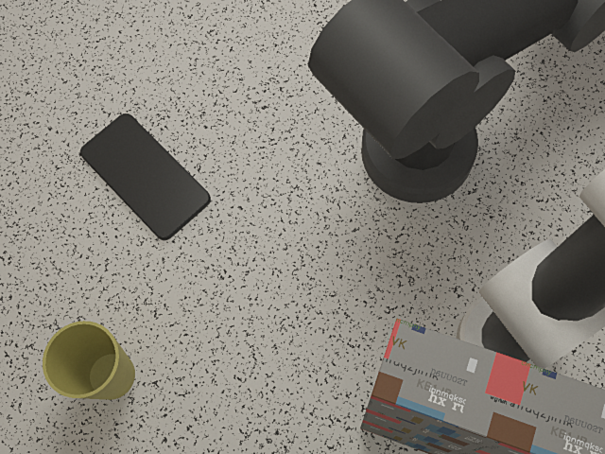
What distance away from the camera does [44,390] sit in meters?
0.795

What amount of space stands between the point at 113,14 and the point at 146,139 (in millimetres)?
182

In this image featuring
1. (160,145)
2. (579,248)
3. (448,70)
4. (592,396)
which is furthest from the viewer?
(160,145)

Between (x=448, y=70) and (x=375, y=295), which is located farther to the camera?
(x=375, y=295)

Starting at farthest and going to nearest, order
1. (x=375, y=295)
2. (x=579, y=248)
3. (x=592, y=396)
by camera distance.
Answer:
(x=375, y=295)
(x=579, y=248)
(x=592, y=396)

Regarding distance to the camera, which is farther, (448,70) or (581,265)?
(448,70)

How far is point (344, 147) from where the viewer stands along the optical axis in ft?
2.857

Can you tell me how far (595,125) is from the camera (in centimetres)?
86.7

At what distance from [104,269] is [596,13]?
56.0cm

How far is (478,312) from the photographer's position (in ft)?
2.515

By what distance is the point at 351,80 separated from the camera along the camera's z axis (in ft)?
1.985

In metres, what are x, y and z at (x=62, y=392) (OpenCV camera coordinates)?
(-0.215, 0.148, 0.691)

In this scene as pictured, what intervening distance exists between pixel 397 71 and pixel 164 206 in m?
0.358

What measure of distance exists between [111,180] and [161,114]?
0.323 ft

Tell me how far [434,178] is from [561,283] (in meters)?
0.272

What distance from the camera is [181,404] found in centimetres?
78.4

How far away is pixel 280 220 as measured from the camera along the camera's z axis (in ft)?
2.772

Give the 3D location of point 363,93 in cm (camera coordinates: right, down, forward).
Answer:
(4.8, -10.4, 60.1)

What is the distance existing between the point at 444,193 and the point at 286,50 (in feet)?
0.851

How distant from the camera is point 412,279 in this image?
0.817 m

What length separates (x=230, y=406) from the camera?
781 mm

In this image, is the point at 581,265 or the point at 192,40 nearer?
the point at 581,265

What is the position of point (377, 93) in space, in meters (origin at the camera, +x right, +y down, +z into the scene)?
(0.058, -0.103, 0.592)
